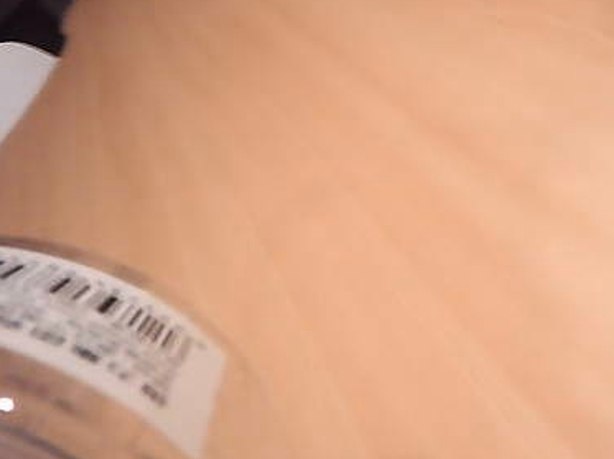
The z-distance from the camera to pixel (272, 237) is 17.2in.
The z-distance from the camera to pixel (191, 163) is 24.0in.
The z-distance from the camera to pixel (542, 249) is 11.0in.
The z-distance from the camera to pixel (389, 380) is 11.5in.
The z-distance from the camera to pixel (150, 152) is 27.6in.
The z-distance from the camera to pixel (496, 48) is 15.6in.
